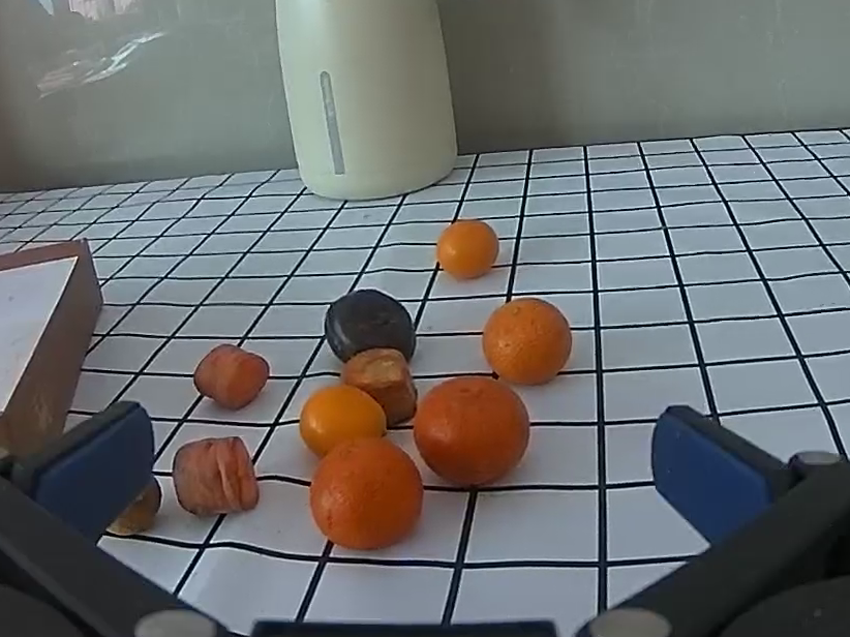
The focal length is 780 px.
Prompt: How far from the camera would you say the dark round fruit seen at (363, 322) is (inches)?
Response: Approximately 14.3 in.

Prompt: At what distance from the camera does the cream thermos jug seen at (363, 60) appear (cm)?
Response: Approximately 57.2 cm.

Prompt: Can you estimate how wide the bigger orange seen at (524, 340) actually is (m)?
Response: Approximately 0.039 m.

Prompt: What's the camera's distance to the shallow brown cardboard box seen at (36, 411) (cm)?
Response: Approximately 31.4 cm.

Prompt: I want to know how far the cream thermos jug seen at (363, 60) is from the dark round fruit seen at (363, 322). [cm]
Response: Approximately 26.9 cm.

